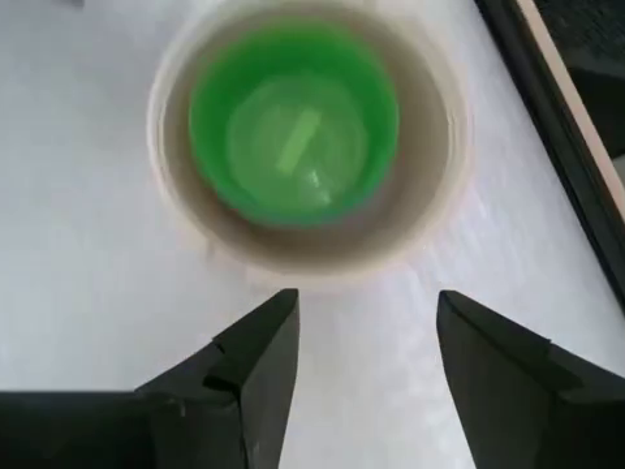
Operator: Which one is less deep in the scene, the spot at pixel <478, 80> or the bright green bowl located at <294, 117>? Return JSON.
Robot: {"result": "bright green bowl located at <294, 117>"}
Operator: How far would I have to move to get from the bright green bowl located at <294, 117> to the spot at pixel <487, 334> in a straight line? [cm] Return JSON.
Robot: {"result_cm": 22.2}
Operator: What is the range offset of the spot at pixel <352, 382> behind the spot at pixel <487, 334>? [cm] Return JSON.
Robot: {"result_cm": 24.5}
